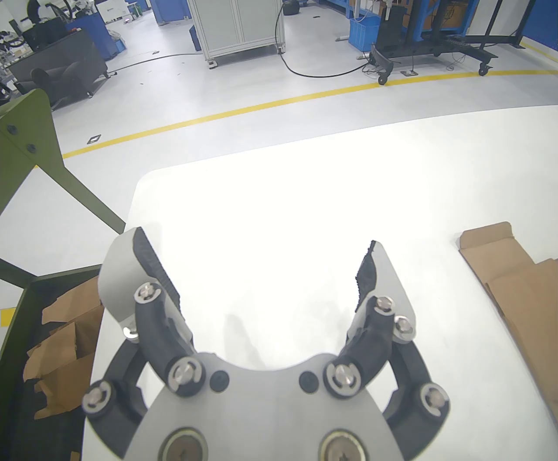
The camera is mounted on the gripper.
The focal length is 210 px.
does the camera sit more than 400 cm from point 468,69
(A) Yes
(B) No

B

What distance is point 377,258 from the camera at?
(A) 11 cm
(B) 22 cm

A

From the camera, how far is point 345,318?
(A) 35 cm
(B) 21 cm

B

Based on this photo, what's the distance between point 345,318 and point 468,69?
(A) 113 cm
(B) 180 cm
(C) 454 cm
(D) 286 cm

D

Checking: how far is point 124,62 from my camera right now?
(A) 140 cm
(B) 215 cm
(C) 330 cm

C

